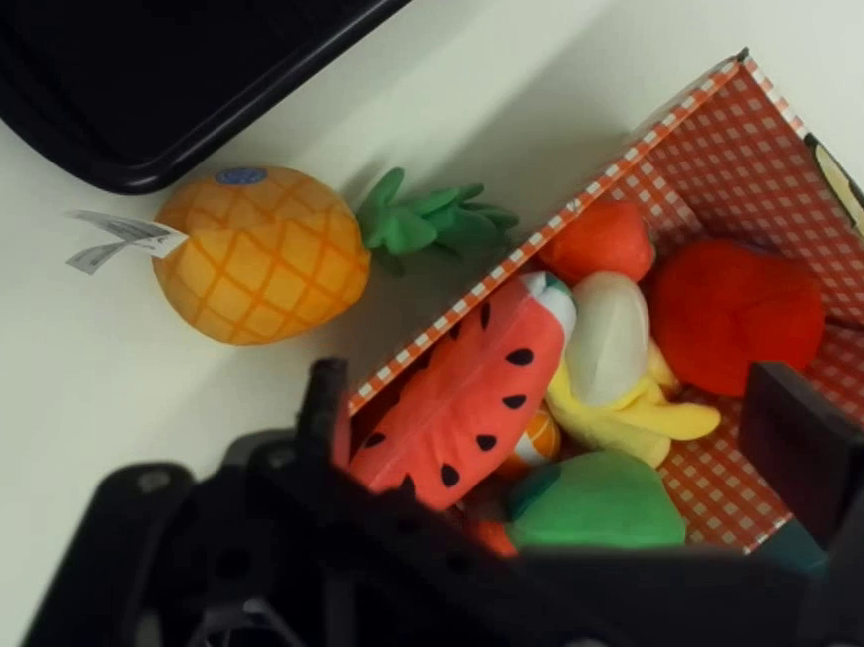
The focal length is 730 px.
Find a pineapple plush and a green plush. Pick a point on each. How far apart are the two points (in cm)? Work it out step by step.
Pineapple plush: at (263, 258), depth ≈ 31.0 cm
Green plush: at (598, 501), depth ≈ 33.0 cm
Difference in the image plane ≈ 18.3 cm
Depth difference = 33.0 - 31.0 = 2.0 cm
Straight-line distance = √(difference in the image plane² + depth difference²) = √(18.3² + 2.0²) = 18.4 cm
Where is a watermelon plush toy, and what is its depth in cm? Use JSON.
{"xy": [468, 392], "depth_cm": 30.5}
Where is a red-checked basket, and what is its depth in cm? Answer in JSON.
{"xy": [787, 179], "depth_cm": 32.9}
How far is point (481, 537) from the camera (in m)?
0.355
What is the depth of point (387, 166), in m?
0.388
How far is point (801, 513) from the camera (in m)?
0.135
